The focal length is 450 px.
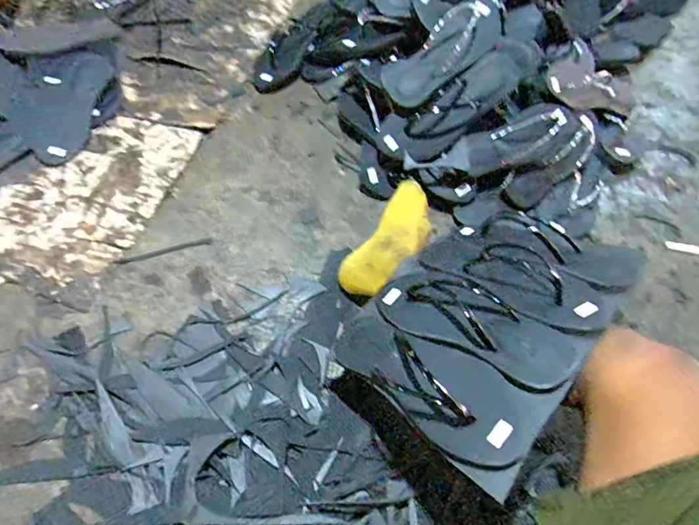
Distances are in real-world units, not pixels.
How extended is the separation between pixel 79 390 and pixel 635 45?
1.258m

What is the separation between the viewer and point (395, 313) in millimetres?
578

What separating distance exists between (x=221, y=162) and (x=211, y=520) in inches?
23.61

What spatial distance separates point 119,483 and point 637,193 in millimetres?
957

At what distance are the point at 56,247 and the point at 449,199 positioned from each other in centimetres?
65.4

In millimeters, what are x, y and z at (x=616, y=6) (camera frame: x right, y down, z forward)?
(594, -567, 1008)

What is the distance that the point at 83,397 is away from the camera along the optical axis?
63.1 centimetres

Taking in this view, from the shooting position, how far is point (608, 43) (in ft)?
3.406

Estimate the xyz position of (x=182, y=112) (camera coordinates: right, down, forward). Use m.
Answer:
(-0.335, -0.302, 0.913)

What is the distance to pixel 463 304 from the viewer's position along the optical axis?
0.538 metres

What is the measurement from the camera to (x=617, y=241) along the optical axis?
0.782m

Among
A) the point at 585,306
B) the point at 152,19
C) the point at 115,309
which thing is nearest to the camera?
the point at 585,306

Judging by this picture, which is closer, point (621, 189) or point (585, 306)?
point (585, 306)

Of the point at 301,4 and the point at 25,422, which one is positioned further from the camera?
the point at 301,4

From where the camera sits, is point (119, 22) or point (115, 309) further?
point (119, 22)

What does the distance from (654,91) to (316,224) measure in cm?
74.5

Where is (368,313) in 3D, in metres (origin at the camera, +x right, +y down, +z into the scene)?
(0.026, 0.068, 0.605)

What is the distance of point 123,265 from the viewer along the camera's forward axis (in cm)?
74.0

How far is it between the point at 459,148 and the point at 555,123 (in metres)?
0.171

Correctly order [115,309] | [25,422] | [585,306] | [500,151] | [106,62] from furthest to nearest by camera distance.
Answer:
[106,62], [500,151], [115,309], [25,422], [585,306]

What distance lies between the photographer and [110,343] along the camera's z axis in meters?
0.676

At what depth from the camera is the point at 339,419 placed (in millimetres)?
617

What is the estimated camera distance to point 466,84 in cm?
75.8
